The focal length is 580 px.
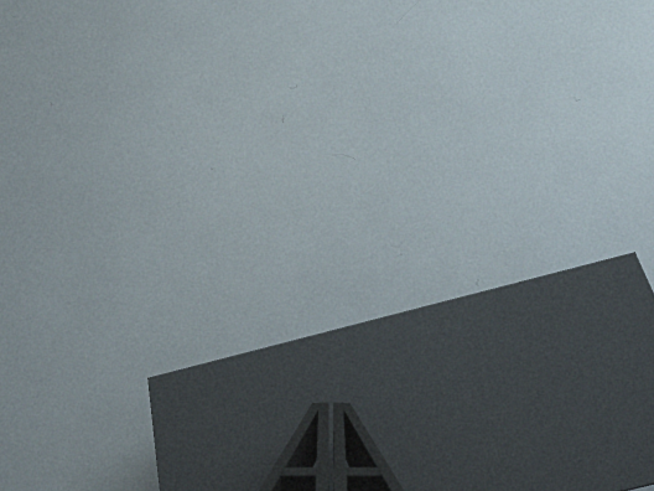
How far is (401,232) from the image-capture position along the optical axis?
0.613 feet

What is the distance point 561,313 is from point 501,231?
0.205ft

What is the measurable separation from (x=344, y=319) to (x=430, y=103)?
0.263 feet

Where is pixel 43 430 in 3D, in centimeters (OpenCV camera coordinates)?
(-8.8, 5.8, 18.3)

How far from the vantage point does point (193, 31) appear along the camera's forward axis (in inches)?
8.89

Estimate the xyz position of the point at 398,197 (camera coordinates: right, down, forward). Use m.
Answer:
(0.023, -0.016, 0.191)

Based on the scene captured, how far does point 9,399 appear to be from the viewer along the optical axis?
0.617 ft

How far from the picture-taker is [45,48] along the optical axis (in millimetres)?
234

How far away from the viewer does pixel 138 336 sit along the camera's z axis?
7.43 inches

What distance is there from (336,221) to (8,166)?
12.7 cm

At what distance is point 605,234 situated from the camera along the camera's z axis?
6.97 inches

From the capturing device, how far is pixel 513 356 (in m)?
0.12

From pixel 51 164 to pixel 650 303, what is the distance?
0.20 metres

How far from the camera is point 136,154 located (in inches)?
8.32

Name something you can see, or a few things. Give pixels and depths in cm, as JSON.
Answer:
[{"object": "block", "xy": [455, 403], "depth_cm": 12.0}]
